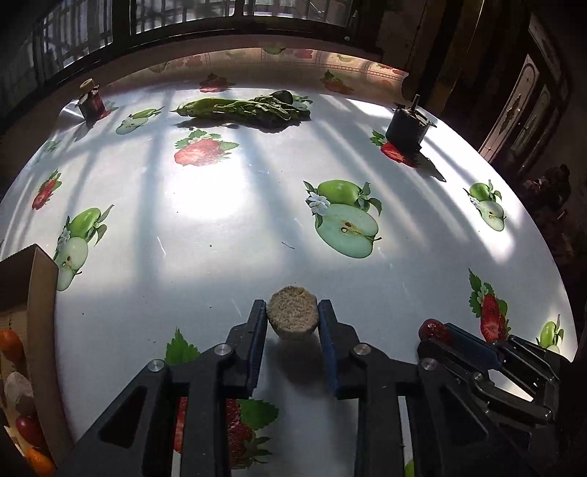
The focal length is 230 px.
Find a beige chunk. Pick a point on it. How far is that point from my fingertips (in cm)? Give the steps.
Where the fingertips would meet: pixel (291, 305), depth ≈ 13.1 cm
Beige chunk: pixel (292, 312), depth ≈ 10.8 cm
Forward = object depth − fingertip depth = 10.8 − 13.1 = -2.3 cm
Right of the fingertips ≈ 0.0 cm
Down from the fingertips ≈ -0.3 cm
Distance = √(forward² + right² + down²) = √((-2.3)² + 0.0² + (-0.3)²) = 2.3 cm
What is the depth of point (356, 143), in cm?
26.5
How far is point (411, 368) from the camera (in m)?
0.067
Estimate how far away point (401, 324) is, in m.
0.141
